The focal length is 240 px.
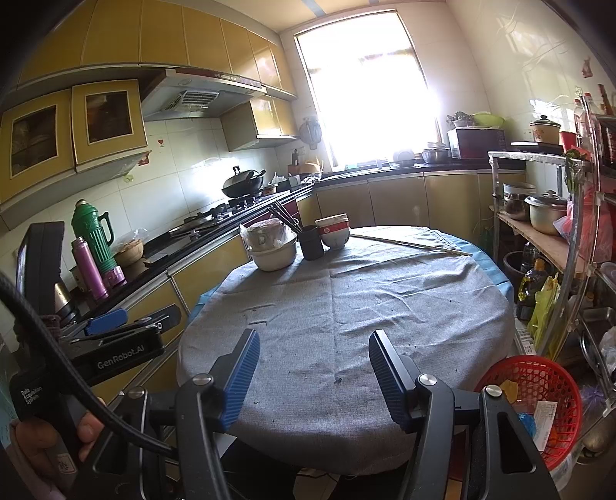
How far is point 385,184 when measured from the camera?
64.24 inches

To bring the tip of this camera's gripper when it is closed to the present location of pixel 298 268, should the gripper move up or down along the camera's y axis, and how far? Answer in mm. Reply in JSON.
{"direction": "up", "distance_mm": 43}

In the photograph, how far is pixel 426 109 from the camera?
65.93 inches

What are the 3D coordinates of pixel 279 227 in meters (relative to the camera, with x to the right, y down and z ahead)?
(-0.107, -0.143, 0.771)

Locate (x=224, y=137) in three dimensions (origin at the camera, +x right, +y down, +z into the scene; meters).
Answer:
(-0.737, -1.126, 1.666)

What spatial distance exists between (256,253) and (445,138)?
2073mm

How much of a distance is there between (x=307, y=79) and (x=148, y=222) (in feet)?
6.729

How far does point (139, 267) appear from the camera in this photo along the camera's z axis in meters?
0.718

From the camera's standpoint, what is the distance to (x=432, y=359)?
0.315 metres

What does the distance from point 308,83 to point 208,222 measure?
194.5cm

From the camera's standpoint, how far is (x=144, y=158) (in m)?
1.044

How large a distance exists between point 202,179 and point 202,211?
0.252m

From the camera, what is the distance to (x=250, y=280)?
0.769 metres

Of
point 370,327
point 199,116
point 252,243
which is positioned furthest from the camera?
point 199,116

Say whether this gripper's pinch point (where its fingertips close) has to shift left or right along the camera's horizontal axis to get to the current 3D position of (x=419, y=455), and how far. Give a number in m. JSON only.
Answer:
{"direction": "right", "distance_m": 0.029}

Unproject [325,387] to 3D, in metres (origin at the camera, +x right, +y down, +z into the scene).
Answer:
(0.021, 0.179, 0.330)

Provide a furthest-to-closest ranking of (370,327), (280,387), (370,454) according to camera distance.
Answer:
(370,327), (280,387), (370,454)

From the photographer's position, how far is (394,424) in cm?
24.3

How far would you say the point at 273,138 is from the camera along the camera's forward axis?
5.817 feet

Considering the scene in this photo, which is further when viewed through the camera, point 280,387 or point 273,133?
point 273,133

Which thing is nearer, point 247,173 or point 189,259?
point 189,259

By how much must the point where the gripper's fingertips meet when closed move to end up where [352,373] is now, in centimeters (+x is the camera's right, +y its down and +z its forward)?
(6.2, 12.4, 21.3)

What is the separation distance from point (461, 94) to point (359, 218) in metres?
1.641

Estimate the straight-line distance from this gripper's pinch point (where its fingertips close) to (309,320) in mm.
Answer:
378

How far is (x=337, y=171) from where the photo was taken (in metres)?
2.257

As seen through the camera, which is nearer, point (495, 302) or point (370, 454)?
point (370, 454)

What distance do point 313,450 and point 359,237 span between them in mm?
768
